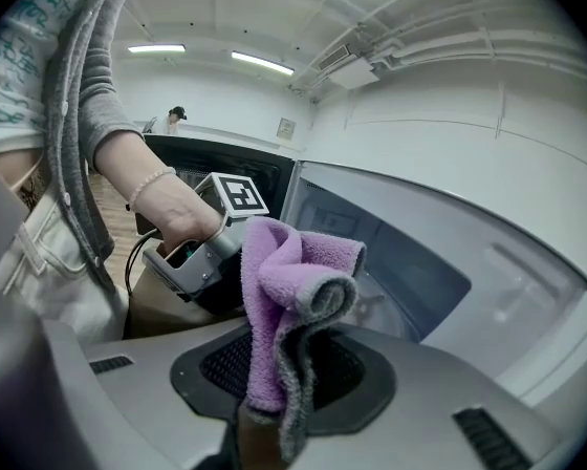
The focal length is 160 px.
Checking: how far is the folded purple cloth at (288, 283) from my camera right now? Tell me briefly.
About 7.4 cm.
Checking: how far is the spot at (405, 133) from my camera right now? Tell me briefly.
About 168.3 cm.
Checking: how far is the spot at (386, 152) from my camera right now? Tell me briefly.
About 197.8 cm.
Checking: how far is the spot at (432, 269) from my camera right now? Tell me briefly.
About 25.8 cm.
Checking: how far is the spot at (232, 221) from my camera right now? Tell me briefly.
About 16.0 cm.
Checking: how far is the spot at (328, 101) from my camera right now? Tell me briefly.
About 352.1 cm.
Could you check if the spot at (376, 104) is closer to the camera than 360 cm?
Yes.
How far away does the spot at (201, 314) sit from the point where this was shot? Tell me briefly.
Maybe 21.9 cm.
